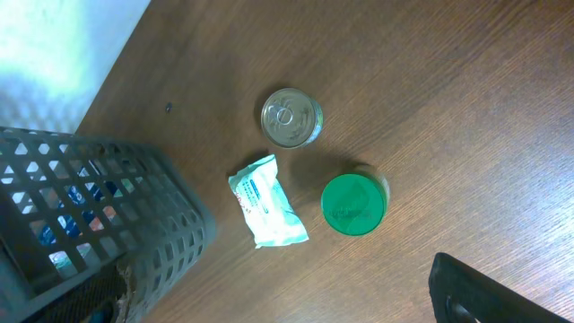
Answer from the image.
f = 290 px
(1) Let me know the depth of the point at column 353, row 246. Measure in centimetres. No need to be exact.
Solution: around 39 centimeters
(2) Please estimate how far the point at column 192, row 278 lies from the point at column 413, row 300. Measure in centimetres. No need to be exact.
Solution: around 35 centimeters
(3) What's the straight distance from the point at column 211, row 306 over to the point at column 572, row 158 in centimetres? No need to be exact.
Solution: around 52 centimeters
